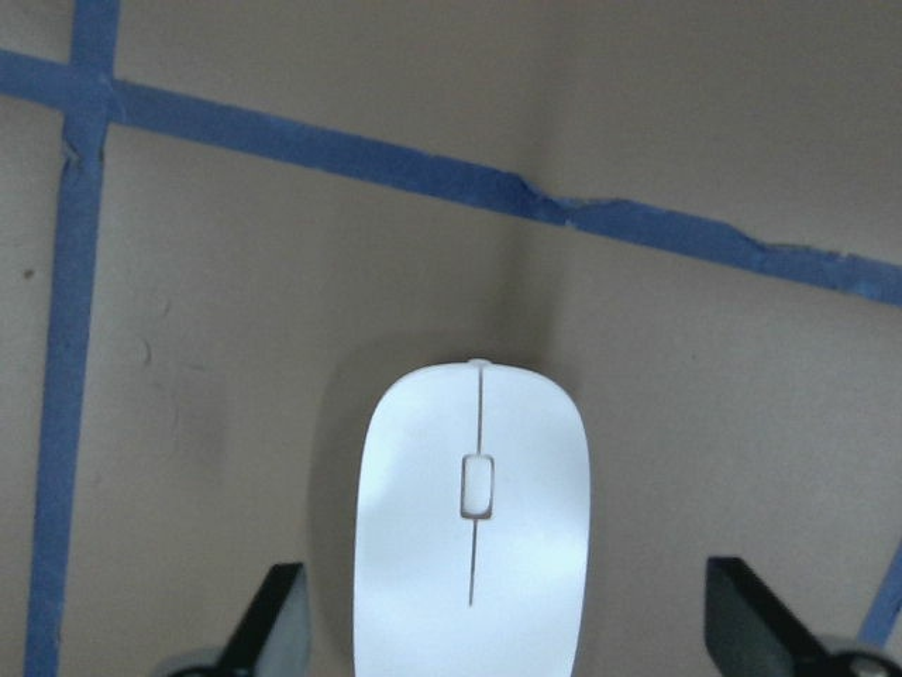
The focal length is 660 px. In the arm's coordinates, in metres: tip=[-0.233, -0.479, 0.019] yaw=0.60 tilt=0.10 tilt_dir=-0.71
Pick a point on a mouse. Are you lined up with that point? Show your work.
Mouse: at (474, 492)
Going straight down, the gripper lands at: (502, 574)
Gap right in the picture ~ -0.006 m
Gap up in the picture ~ 0.021 m
Picture right, in the arm's axes = (cos(yaw), sin(yaw)) = (cos(0.60), sin(0.60)) = (0.825, 0.565)
Picture up, in the arm's axes = (-sin(yaw), cos(yaw)) = (-0.565, 0.825)
Move = gap right * picture right + gap up * picture up = -0.006 * (0.825, 0.565) + 0.021 * (-0.565, 0.825) = (-0.017, 0.014) m
New position = tip + move = (-0.233, -0.479) + (-0.017, 0.014) = (-0.250, -0.465) m
Distance to move = sqrt((-0.017)**2 + 0.014**2) = 0.022 m
Lined up (within 0.02 m)? 0.022 >= 0.02, so no
